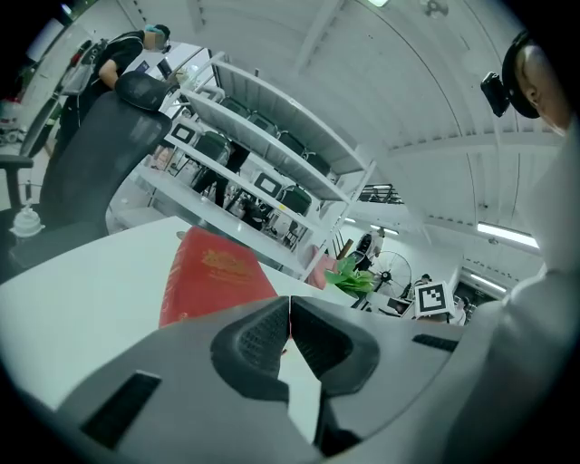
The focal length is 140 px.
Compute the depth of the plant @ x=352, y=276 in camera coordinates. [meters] 0.380 meters
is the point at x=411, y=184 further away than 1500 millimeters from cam yep
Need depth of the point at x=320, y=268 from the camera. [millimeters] 1841 millimeters
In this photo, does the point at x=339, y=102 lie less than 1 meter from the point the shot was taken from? nope
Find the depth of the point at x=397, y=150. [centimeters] 181.6 centimeters
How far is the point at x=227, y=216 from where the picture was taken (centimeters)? 154.3 centimeters
